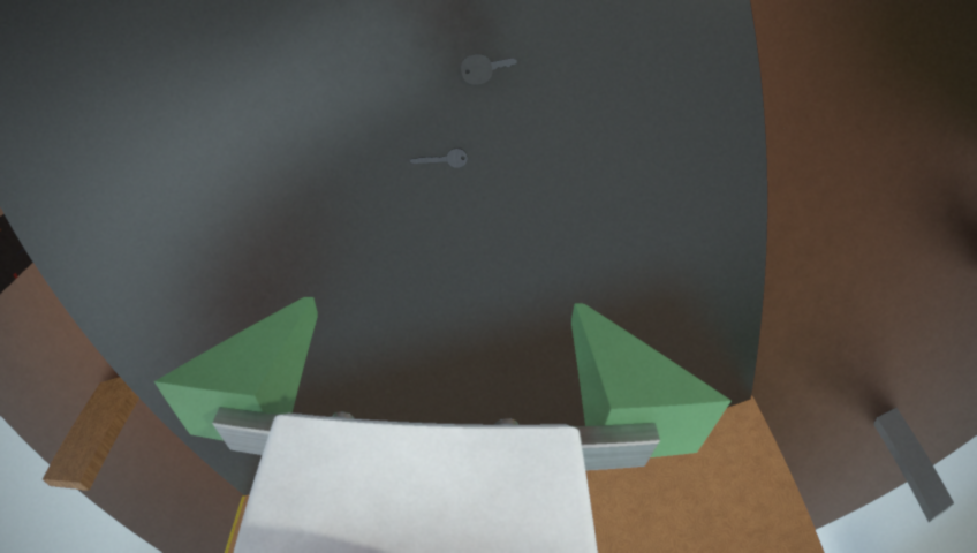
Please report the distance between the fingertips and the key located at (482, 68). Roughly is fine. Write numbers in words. Twenty-eight centimetres
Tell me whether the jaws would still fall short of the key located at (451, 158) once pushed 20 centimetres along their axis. Yep
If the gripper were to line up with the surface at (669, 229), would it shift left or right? Right
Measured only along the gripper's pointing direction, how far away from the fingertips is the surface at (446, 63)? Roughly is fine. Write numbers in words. Twenty-eight centimetres
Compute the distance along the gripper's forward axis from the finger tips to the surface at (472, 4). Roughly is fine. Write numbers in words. Twenty-nine centimetres
